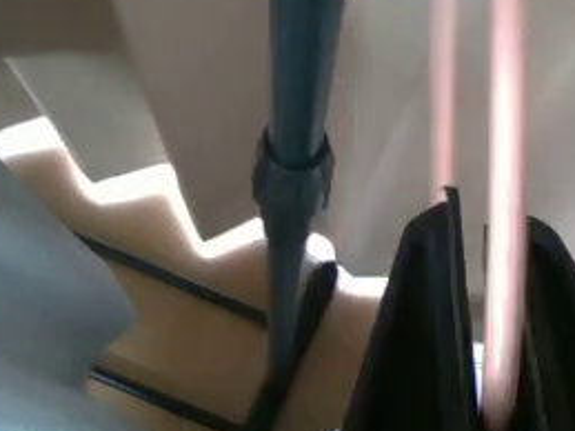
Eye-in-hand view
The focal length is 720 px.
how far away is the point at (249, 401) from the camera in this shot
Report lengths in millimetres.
1070 millimetres.
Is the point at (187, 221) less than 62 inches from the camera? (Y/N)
Y.
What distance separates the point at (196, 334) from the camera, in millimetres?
1093 millimetres.
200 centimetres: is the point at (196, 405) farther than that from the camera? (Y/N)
N.
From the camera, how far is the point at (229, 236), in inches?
44.4 inches.
